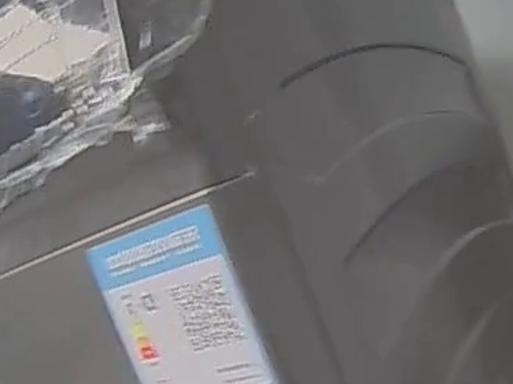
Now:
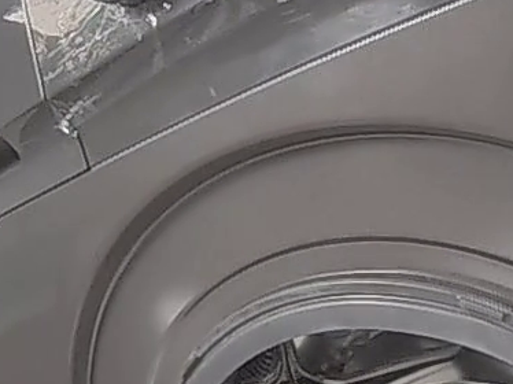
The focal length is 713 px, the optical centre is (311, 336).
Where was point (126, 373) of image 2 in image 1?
out of view
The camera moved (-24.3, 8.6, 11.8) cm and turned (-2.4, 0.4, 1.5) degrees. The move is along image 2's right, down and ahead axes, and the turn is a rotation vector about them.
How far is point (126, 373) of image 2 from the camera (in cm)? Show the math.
Same point in image 1: out of view, so can't triangulate
Depth by eye ~ 42.0 cm
